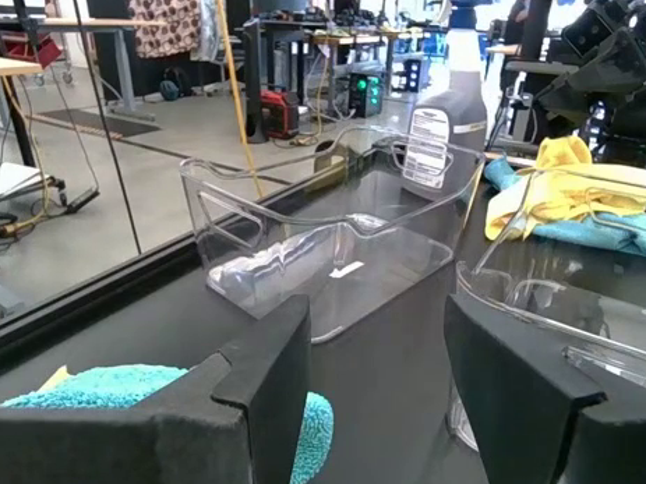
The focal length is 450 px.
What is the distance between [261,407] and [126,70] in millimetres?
5581

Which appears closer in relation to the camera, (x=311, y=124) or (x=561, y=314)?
(x=561, y=314)

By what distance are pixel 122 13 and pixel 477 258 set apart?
5419 mm

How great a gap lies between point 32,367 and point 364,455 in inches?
9.30

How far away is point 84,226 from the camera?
99.89 inches

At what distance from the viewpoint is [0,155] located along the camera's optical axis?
2931 mm

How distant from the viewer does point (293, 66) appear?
4.581 metres

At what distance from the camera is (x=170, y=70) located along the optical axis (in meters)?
5.369

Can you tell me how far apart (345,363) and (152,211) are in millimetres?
2635

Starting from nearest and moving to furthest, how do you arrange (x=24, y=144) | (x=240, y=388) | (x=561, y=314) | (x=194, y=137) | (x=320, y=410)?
1. (x=240, y=388)
2. (x=320, y=410)
3. (x=561, y=314)
4. (x=24, y=144)
5. (x=194, y=137)

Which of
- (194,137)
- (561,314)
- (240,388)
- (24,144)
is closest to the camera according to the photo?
(240,388)

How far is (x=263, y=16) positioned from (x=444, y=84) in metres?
4.144

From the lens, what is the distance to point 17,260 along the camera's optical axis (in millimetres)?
2206

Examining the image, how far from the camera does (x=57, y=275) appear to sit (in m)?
2.077

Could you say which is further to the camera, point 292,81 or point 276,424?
point 292,81

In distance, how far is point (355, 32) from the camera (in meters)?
4.486

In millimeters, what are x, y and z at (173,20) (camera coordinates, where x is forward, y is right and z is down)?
(5090, -1665, -2480)

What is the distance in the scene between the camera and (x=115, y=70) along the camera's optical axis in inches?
196.02

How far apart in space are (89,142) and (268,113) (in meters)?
1.592

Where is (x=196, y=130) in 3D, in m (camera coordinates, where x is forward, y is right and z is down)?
(4.491, -1.245, -1.098)

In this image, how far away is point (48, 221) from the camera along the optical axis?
261.3 centimetres

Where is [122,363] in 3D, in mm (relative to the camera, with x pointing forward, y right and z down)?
(320, -141, 85)

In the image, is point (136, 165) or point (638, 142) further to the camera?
point (136, 165)
